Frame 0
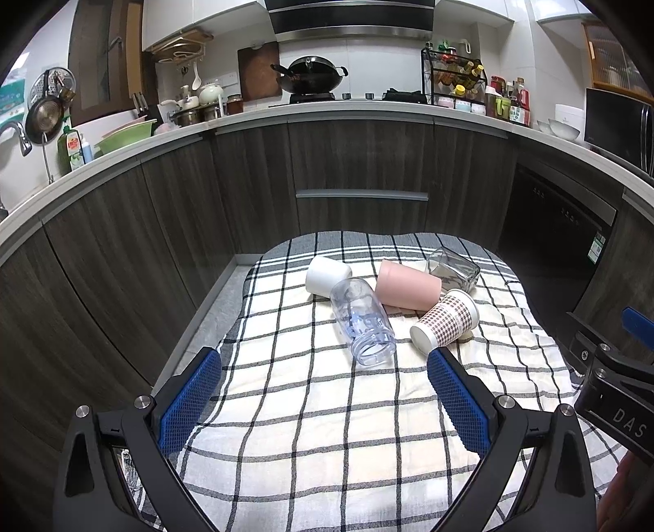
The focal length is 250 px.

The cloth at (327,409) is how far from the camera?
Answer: 11.2 inches
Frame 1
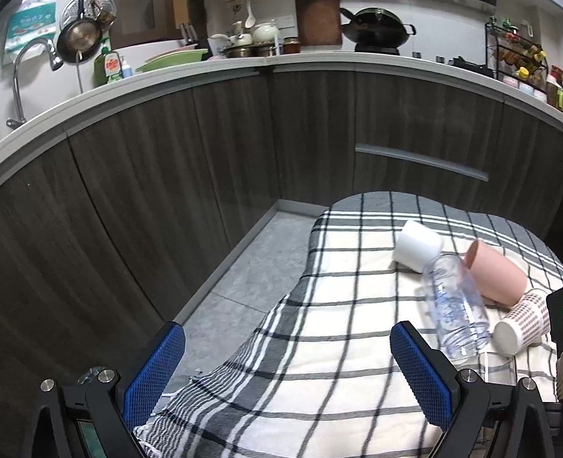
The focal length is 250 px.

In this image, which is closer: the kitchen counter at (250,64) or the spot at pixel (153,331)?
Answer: the spot at pixel (153,331)
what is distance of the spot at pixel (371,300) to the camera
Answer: 12.1 inches
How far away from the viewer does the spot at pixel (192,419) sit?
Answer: 6.3 inches
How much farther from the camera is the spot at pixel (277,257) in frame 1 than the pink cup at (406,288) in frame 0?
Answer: 28.3 inches
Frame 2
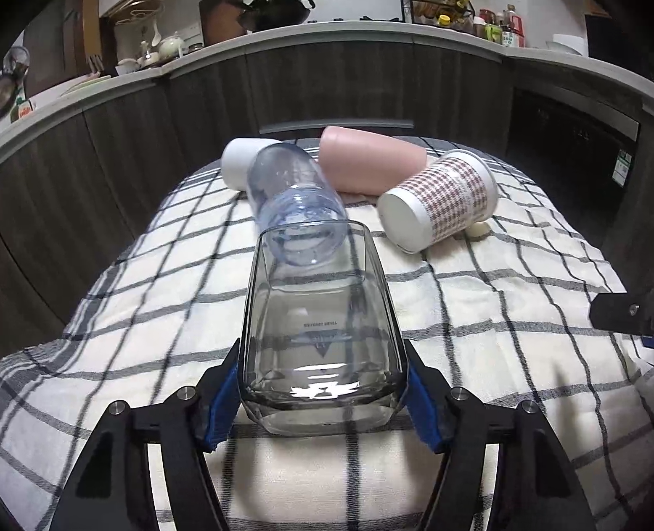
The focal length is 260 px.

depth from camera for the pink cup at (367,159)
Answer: 9.2 inches
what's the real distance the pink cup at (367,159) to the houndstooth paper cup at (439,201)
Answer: 3.7 inches
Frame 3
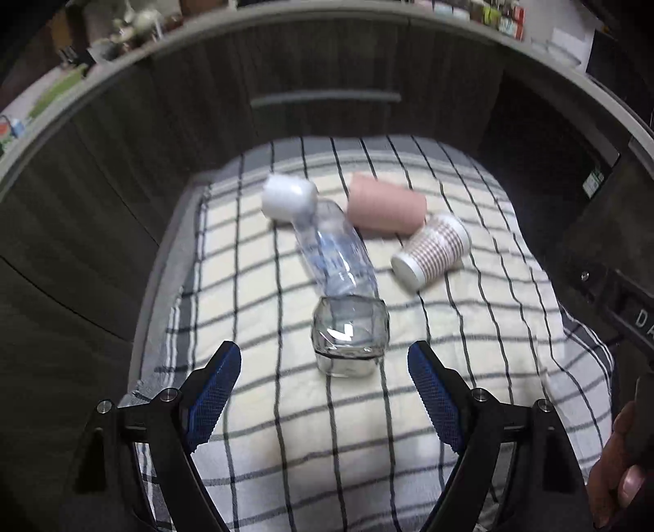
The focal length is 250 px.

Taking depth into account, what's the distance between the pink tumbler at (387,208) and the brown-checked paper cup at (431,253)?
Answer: 3.3 inches
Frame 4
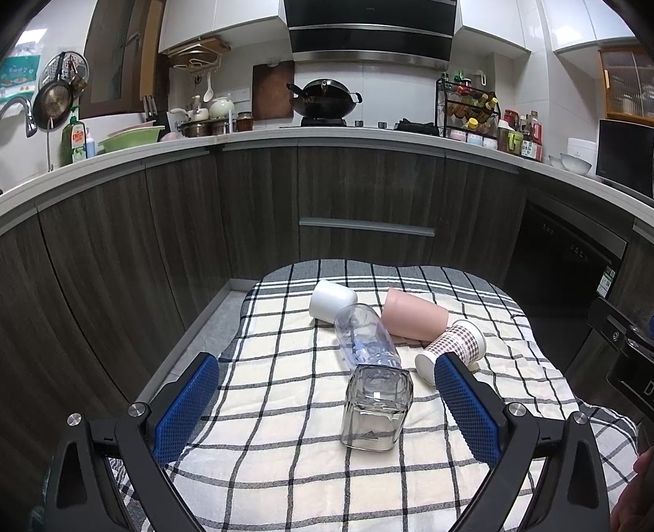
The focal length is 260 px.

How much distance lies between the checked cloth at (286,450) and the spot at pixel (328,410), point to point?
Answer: 3.0 inches
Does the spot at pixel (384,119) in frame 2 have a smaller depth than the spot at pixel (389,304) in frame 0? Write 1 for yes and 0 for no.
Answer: 0
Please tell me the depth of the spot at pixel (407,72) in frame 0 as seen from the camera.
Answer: 41.6 inches
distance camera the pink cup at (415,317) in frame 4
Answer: 15.0 inches
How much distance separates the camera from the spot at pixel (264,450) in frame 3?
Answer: 8.7 inches
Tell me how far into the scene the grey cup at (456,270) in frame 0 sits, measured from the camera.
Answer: 18.1 inches
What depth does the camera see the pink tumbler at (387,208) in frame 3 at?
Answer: 12.2 inches
